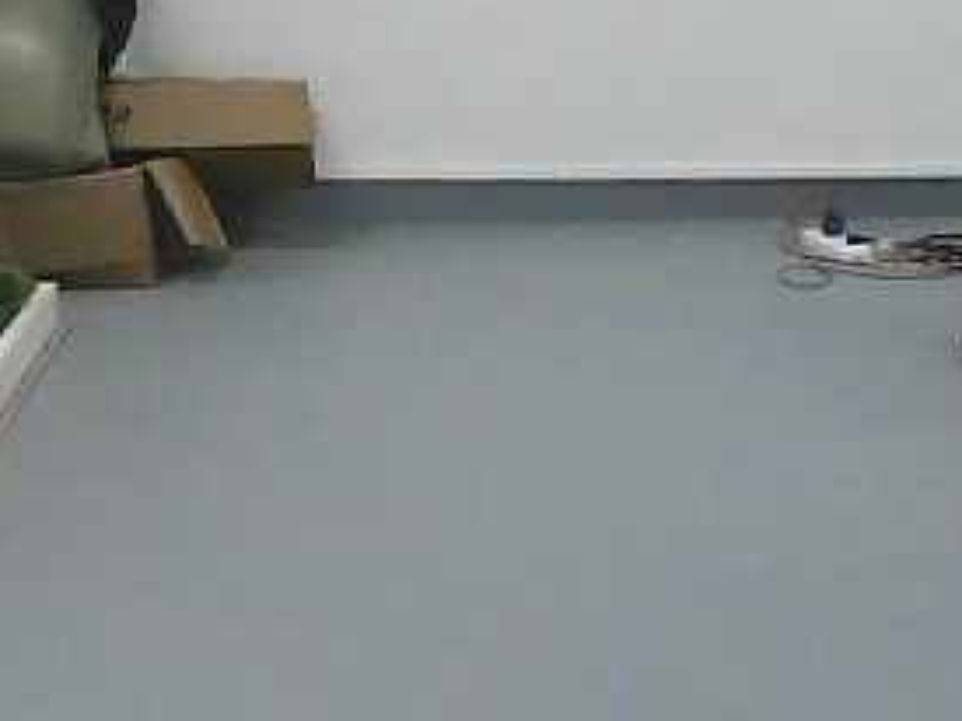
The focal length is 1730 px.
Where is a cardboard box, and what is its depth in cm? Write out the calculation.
Location: (243, 131)
Edge pixels: (209, 82), (209, 190)
Apparent size = 190 - 82 = 108 px
True size ≈ 23.5 cm
Distance from the camera = focal length × true size / apparent size = 1730 × 23.5 / 108 = 376.4 cm
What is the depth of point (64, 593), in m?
2.257
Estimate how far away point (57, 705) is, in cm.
198.4
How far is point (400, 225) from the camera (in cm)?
410.7
